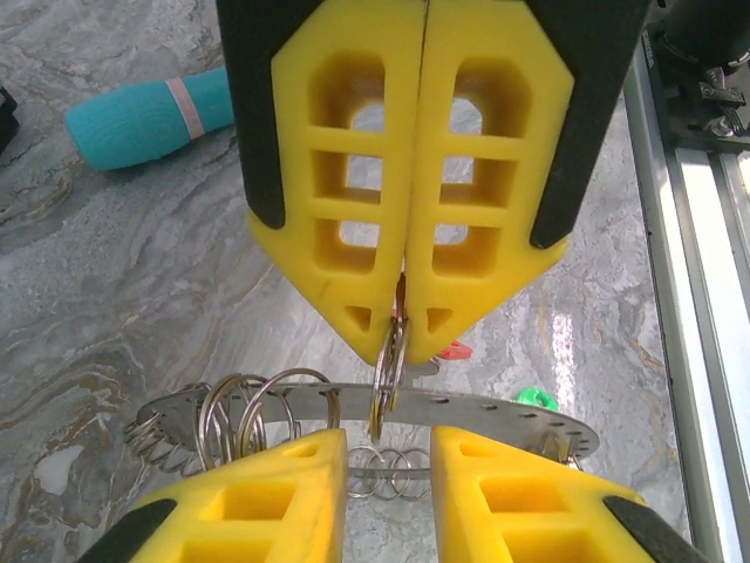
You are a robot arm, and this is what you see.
- Need to know: does aligning with the teal pen-like cylinder require a leftward move of the jaws? Return a boolean.
= True
- In the direction the fingers point, how far is the teal pen-like cylinder ahead of the jaws, in meters? Number only.
= 0.209
